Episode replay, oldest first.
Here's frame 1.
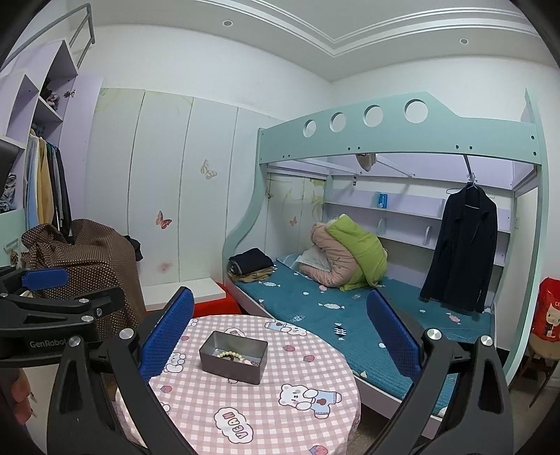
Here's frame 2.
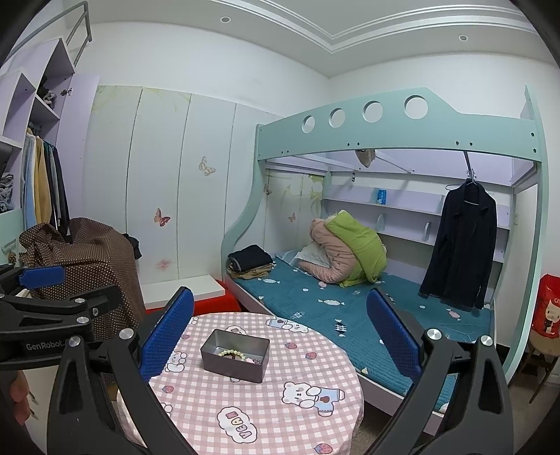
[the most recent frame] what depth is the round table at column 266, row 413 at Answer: approximately 30 cm
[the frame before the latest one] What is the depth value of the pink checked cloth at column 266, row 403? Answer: approximately 34 cm
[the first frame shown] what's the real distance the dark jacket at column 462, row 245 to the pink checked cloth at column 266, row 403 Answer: approximately 143 cm
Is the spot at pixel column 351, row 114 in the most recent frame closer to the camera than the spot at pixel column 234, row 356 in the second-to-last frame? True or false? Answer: false
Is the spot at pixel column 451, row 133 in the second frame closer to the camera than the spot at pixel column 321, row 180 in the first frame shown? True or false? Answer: true
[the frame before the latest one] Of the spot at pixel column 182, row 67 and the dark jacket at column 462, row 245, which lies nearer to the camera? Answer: the dark jacket at column 462, row 245
